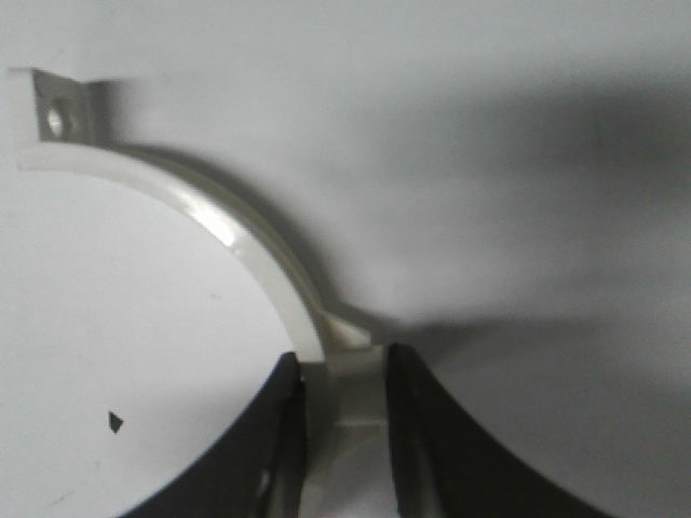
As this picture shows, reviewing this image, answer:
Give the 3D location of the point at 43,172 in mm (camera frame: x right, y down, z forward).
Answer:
(-76, -19, 136)

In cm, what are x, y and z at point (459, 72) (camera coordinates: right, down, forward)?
(2.8, -4.2, 12.9)

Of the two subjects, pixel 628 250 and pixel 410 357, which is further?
pixel 628 250

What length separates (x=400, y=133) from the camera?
13.1 centimetres

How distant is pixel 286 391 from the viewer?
96 mm

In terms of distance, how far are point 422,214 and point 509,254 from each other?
0.077 feet

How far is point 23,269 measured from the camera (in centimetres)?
14.0

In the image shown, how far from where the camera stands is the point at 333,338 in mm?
126

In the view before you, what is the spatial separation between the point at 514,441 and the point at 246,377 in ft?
0.23

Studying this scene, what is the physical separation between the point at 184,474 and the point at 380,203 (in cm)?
8.0

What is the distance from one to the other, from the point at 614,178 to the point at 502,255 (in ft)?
0.10

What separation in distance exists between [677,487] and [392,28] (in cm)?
13.5

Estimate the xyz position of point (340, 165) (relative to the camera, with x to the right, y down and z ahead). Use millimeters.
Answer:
(0, -20, 133)

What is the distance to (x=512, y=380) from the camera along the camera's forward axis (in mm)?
135

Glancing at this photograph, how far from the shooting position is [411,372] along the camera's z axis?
10.1 cm

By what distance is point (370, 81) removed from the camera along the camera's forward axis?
0.13 meters

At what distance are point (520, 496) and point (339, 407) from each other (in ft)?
0.19

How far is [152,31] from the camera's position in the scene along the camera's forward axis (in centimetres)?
13.2

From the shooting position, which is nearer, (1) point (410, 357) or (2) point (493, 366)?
(1) point (410, 357)

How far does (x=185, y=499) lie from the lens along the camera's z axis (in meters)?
0.06
